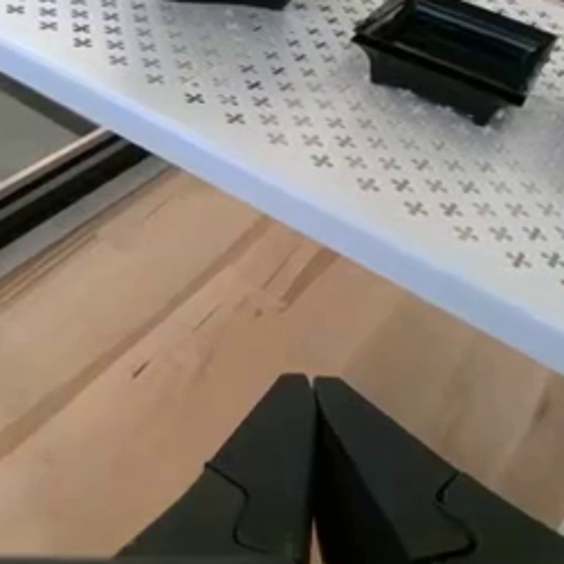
Say the depth of the glossy black dish seen at (452, 50). Give it in inches.

10.4 inches.

Please work out how wide the glossy black dish seen at (452, 50) is. Give it in inches.

2.4 inches.

